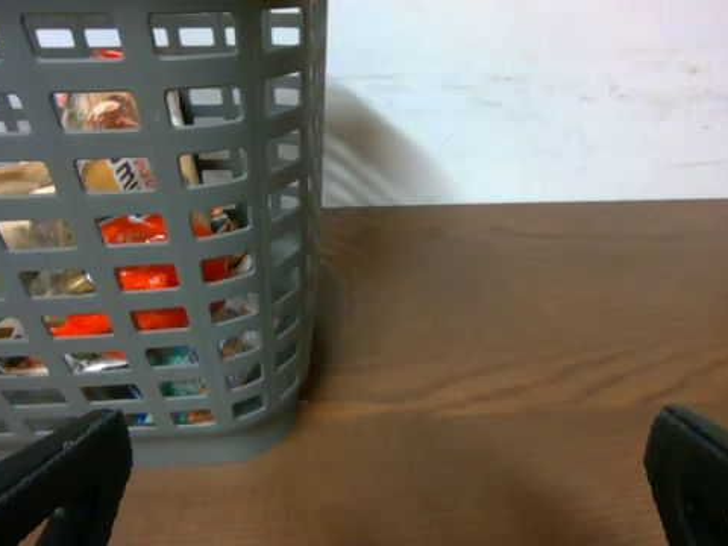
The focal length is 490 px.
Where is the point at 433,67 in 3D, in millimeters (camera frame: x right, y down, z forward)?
(78, -230, 544)

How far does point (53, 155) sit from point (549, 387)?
31.6 centimetres

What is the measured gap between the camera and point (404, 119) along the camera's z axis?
0.574m

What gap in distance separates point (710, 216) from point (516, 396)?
427 millimetres

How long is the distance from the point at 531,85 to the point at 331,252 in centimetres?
29.8

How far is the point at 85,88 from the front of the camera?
0.160m

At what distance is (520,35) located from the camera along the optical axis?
525mm

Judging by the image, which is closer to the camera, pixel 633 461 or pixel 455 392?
pixel 633 461

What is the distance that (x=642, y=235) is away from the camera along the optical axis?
538 millimetres

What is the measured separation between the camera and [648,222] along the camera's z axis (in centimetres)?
56.5

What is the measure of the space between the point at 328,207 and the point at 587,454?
0.431 m

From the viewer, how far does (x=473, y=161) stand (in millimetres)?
599

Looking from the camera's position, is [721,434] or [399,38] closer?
[721,434]

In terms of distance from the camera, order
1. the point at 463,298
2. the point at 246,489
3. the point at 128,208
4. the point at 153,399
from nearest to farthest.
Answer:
the point at 128,208 → the point at 153,399 → the point at 246,489 → the point at 463,298

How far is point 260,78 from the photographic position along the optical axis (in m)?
0.175

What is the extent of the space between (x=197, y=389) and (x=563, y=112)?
509 mm

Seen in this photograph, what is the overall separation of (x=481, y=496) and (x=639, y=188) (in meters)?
0.506

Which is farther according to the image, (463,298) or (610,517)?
(463,298)

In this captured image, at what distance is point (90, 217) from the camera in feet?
0.606

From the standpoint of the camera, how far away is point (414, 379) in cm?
35.6

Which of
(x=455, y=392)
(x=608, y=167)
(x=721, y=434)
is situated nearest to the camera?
(x=721, y=434)

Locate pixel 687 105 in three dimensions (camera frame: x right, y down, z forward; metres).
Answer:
(0.385, -0.200, 0.561)

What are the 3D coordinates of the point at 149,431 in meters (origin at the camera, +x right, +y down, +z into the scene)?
(-0.114, 0.084, 0.267)
